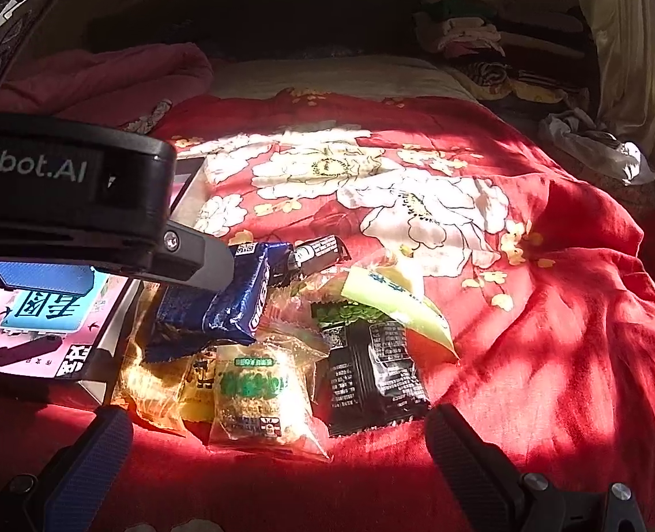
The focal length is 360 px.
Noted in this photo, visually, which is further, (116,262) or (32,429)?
(32,429)

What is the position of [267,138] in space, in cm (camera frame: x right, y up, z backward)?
(-8.0, 18.2, -47.6)

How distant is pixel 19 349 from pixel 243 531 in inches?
8.72

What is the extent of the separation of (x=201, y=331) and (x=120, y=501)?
99 millimetres

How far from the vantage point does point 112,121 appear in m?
0.582

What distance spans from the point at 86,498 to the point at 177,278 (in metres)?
0.071

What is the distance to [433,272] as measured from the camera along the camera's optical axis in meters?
0.248

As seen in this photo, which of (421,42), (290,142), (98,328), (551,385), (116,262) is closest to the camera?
(116,262)

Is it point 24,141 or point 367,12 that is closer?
point 24,141

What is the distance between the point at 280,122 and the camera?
551mm

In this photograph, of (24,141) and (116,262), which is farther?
(116,262)

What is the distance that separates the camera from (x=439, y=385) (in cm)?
16.8

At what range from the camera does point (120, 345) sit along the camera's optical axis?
0.605ft

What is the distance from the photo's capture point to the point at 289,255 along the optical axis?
7.46 inches

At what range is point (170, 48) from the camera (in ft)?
2.706

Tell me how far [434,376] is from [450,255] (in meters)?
0.112

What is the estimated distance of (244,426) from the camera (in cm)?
14.0

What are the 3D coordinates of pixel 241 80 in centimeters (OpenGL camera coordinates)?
(-26.1, 62.2, -103.8)

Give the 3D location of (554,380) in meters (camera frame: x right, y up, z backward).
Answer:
(0.131, -0.059, -0.162)

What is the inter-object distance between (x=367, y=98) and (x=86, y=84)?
67.9 cm

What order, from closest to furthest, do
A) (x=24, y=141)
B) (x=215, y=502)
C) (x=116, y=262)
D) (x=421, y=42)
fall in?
(x=24, y=141)
(x=116, y=262)
(x=215, y=502)
(x=421, y=42)

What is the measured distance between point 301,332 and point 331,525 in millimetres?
98

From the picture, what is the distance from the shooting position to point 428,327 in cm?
17.9
